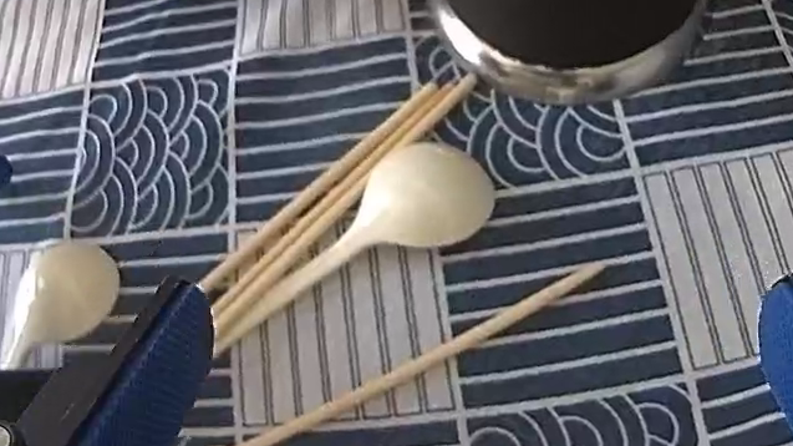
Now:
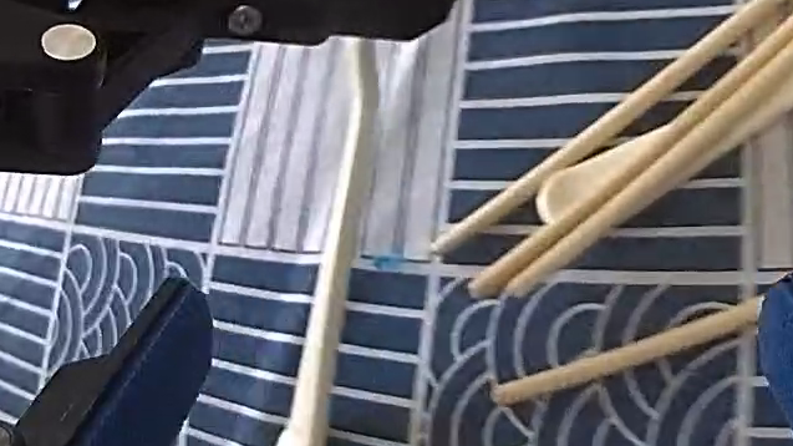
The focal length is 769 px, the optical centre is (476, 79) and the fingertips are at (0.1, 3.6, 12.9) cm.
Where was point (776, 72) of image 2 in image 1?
[250, 298]
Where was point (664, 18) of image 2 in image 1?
[182, 263]
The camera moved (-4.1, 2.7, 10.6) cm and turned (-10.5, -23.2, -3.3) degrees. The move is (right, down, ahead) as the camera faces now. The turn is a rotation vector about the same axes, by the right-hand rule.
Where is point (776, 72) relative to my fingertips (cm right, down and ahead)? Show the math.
In image 1: (250, 298)
Lens distortion: too large to triangulate
Estimated depth: about 15.8 cm
Right of the camera: about 6.5 cm
Down from the camera: about -0.1 cm
From the fingertips = (right, down, depth) - fingertips = (6.5, -0.1, 15.8) - (0.1, 3.6, 12.9) = (6.4, -3.7, 2.9) cm
Between the fingers? no
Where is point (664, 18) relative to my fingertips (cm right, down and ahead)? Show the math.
In image 1: (182, 263)
Lens distortion: too large to triangulate
Estimated depth: about 18.3 cm
Right of the camera = (x - centre x) * depth / focal length = (664 - 476) * 18.3 / 769 = 4.5 cm
Down from the camera = (y - centre y) * depth / focal length = (18 - 79) * 18.3 / 769 = -1.5 cm
From the fingertips = (right, down, depth) - fingertips = (4.5, -1.5, 18.3) - (0.1, 3.6, 12.9) = (4.4, -5.1, 5.4) cm
Between the fingers? no
